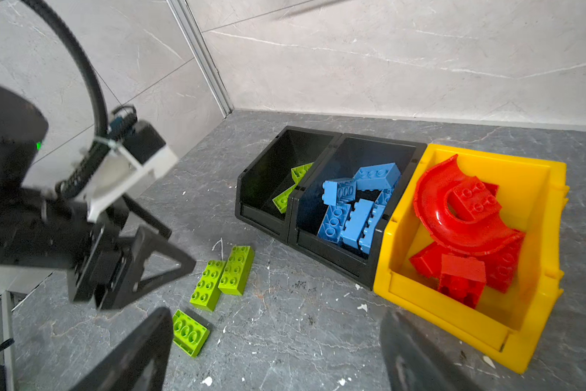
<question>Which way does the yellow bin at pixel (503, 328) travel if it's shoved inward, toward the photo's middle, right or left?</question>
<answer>Left.</answer>
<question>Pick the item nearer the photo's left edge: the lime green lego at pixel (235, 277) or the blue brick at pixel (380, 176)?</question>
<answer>The lime green lego.</answer>
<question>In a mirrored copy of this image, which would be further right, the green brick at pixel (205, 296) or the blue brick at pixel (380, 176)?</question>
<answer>The green brick.</answer>
